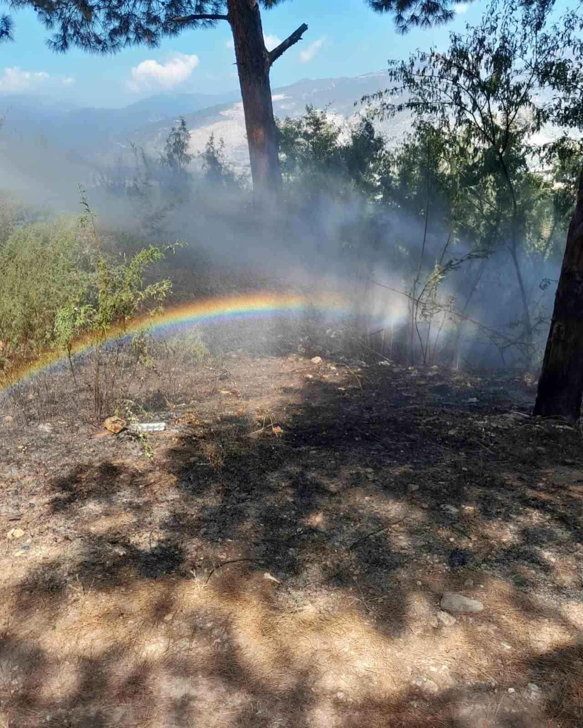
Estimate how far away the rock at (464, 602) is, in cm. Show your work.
Edge pixels: (440, 601), (483, 607)
Real size ≈ 16.9 cm
Apparent size = sqrt((483 - 440)^2 + (607 - 601)^2) = 43 px
Focal length ≈ 570 px
Depth = focal length * real size / apparent size = 570 * 16.9 / 43 = 224.0 cm
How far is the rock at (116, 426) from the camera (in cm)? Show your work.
Edge pixels: (103, 425), (126, 425)
Real size ≈ 15.0 cm
Apparent size = 126 - 103 = 23 px
Depth = focal length * real size / apparent size = 570 * 15.0 / 23 = 371.7 cm
